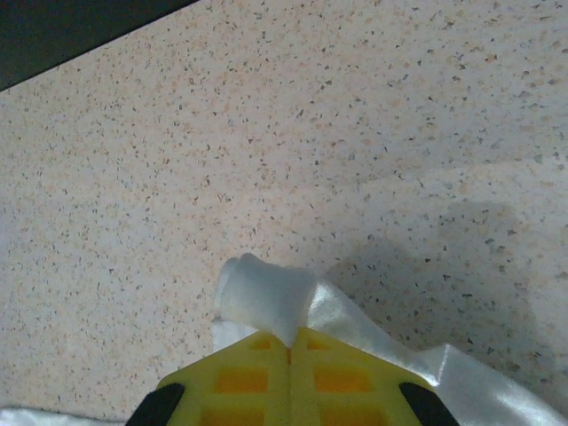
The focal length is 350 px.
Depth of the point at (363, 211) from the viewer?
163 mm, roughly.

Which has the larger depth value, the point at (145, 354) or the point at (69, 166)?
The point at (69, 166), by depth.

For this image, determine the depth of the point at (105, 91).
251 mm from the camera.

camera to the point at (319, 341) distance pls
That's 81 mm.

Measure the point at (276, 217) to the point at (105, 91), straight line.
Roughly 170 mm.

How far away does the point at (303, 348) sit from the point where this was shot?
Around 77 mm.

